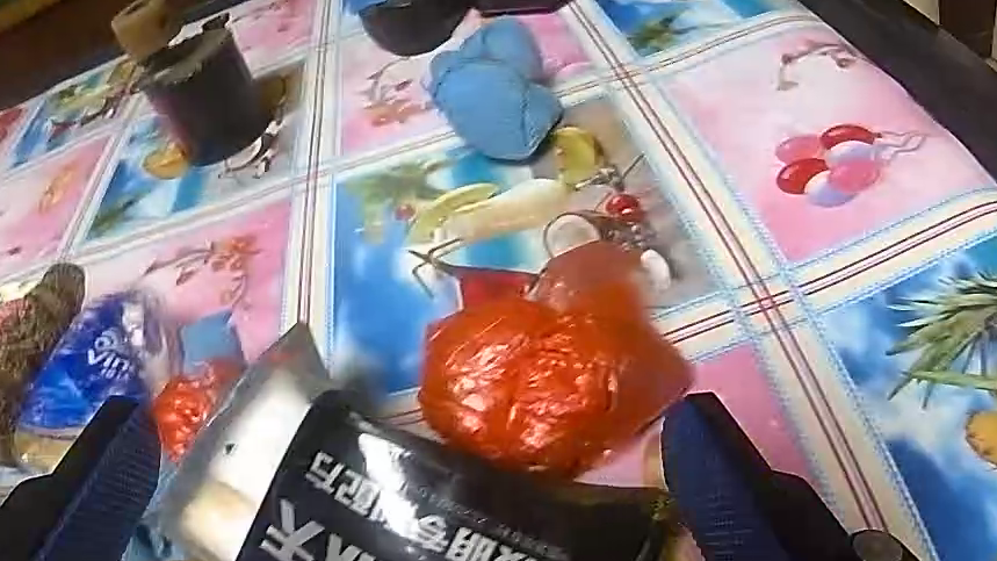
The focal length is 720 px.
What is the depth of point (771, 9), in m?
0.306
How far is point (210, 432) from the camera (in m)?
0.177
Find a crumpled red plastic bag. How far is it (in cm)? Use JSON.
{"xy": [540, 378], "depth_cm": 16.9}
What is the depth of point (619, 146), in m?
0.271
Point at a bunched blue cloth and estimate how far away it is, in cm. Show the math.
Pixel: (499, 105)
Endpoints: (463, 40), (541, 155)
Size in pixels = sqrt((541 - 463)**2 + (155 - 40)**2) = 139 px
Physical size ~ 5.6 cm
Depth = focal length * physical size / size in pixels = 720 * 5.6 / 139 = 29.0 cm
